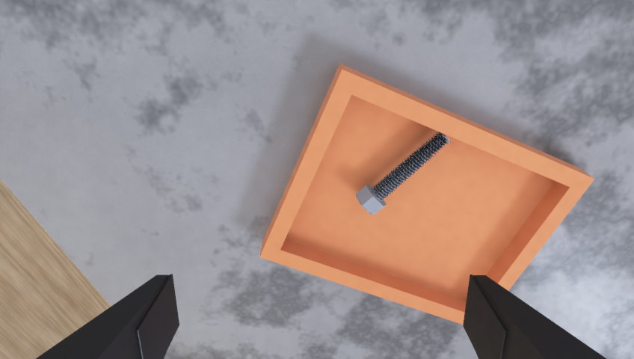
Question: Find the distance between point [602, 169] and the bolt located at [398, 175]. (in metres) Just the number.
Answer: 0.102

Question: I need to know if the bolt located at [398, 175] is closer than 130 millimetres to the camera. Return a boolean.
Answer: False

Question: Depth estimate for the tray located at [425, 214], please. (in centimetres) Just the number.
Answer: 20.4

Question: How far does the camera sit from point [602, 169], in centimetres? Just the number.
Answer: 19.8

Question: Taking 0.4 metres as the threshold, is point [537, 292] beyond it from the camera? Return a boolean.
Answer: False

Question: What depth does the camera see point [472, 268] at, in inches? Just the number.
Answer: 8.6

